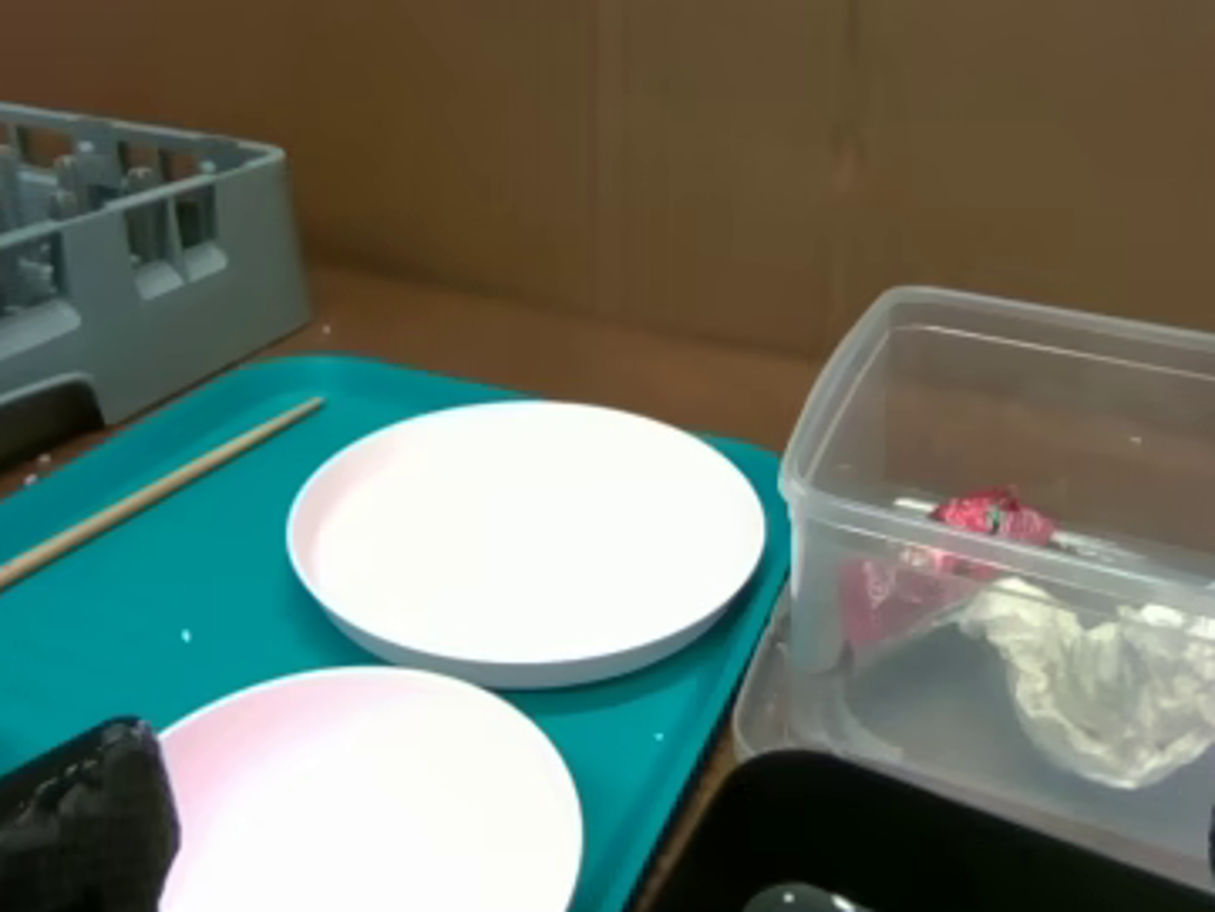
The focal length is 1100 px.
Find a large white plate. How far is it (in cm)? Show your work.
Position in the image: (530, 533)
Edge pixels: (291, 543), (762, 543)
Span in the image = 762 - 291 = 471 px
Real span ≈ 17.9 cm
Depth = focal length · real span / span in the image = 1100 · 17.9 / 471 = 41.8 cm
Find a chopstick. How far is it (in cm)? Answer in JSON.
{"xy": [42, 553], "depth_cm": 42.0}
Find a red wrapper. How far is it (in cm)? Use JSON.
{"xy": [893, 597], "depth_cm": 31.1}
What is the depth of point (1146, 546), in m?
0.45
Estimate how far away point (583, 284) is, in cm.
68.6
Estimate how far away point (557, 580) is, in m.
0.42
